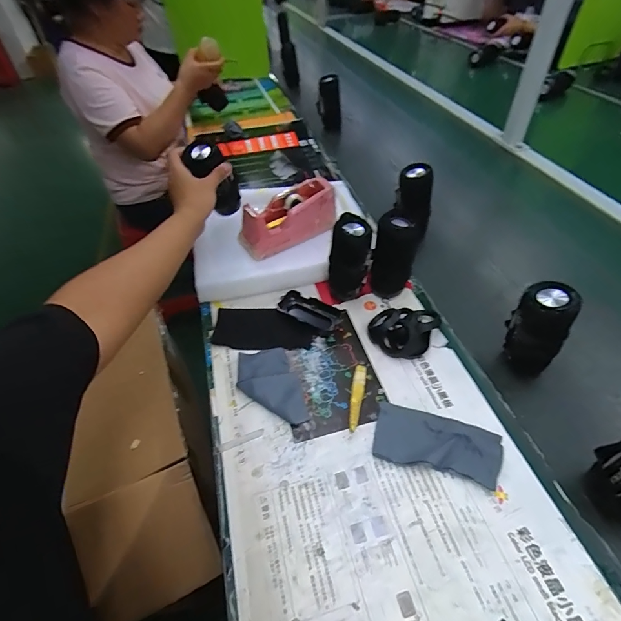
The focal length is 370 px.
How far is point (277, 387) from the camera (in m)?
0.536
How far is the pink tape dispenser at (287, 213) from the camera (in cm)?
74.2
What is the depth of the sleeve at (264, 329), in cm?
62.7
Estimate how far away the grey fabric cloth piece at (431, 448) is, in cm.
47.6
